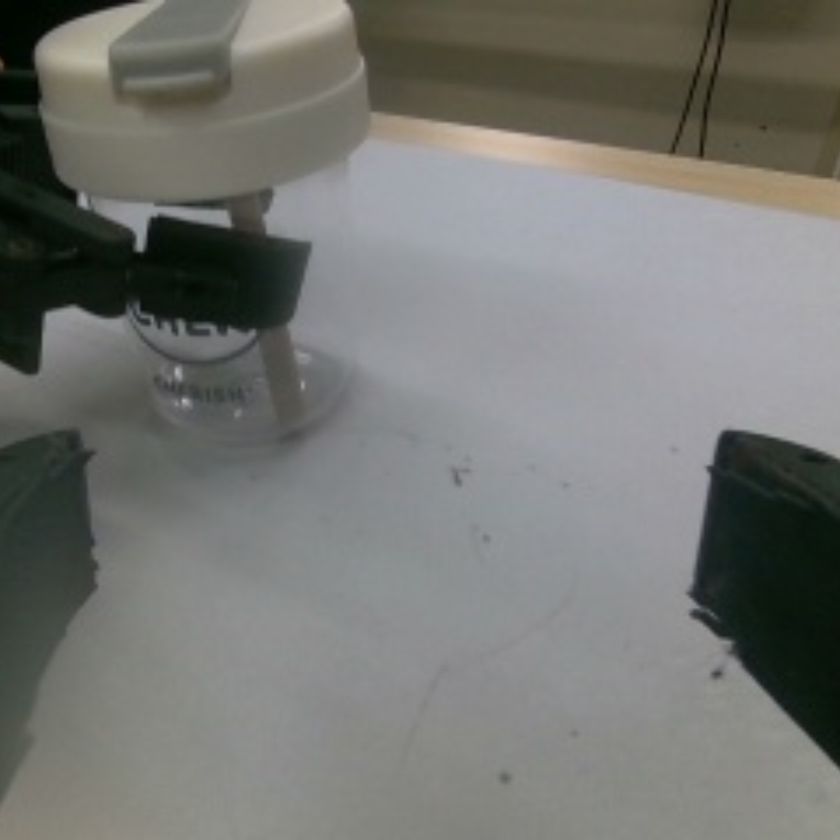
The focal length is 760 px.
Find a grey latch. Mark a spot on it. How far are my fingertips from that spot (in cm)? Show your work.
Where the fingertips would meet: pixel (384, 463), depth ≈ 11.2 cm
Grey latch: pixel (173, 50), depth ≈ 15.4 cm
Ahead = object depth − fingertip depth = 15.4 − 11.2 = 4.2 cm
Right of the fingertips ≈ -3.9 cm
Down from the fingertips ≈ -8.1 cm
Total distance = √(ahead² + right² + down²) = √(4.2² + (-3.9)² + (-8.1)²) = 9.9 cm
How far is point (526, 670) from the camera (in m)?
0.168
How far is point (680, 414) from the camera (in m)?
0.230
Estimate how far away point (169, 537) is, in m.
0.208
